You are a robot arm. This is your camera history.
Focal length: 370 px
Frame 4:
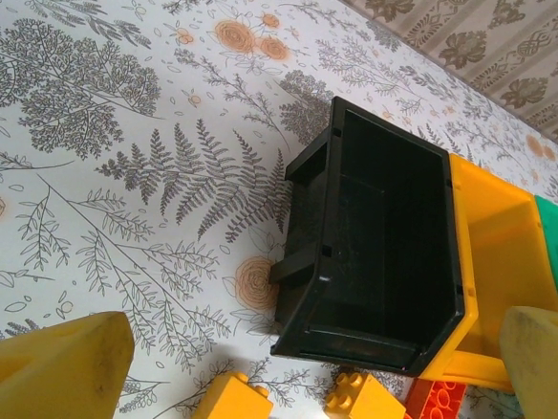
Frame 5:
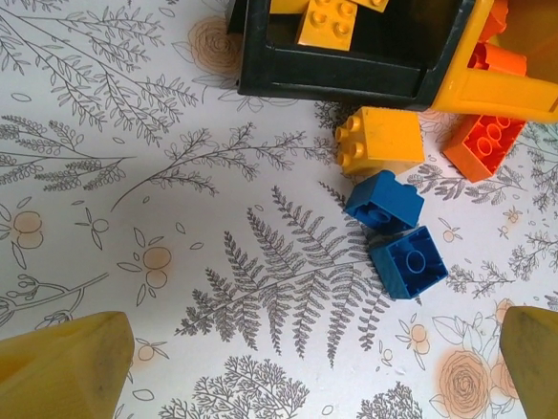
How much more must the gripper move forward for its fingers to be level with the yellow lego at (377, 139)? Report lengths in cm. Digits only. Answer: 13.1
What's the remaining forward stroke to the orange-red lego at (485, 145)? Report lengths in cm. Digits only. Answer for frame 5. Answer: 17.4
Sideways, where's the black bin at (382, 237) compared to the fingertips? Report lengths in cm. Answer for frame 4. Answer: right by 6.7
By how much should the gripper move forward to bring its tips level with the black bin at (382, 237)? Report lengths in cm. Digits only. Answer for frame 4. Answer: 22.7
